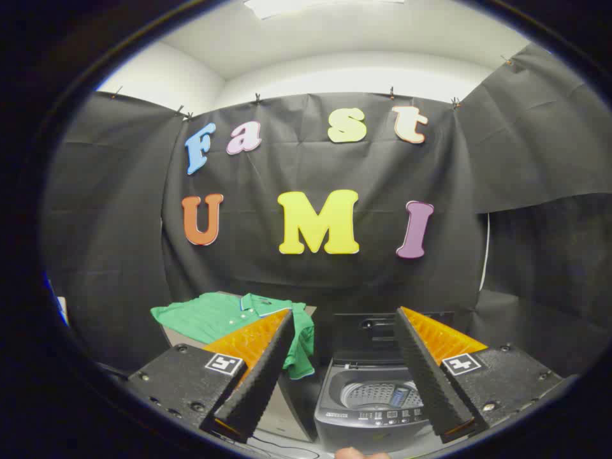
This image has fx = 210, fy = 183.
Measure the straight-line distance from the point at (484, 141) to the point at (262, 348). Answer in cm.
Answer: That's roughly 102.3 centimeters.
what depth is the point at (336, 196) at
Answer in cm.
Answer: 85.5 centimeters.
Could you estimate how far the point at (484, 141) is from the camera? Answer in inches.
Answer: About 21.2 inches from the camera.
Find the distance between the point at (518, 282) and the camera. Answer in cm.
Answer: 41.3 centimeters.
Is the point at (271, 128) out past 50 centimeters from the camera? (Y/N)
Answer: Y
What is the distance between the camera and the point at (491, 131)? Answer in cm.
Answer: 47.7 centimeters from the camera.
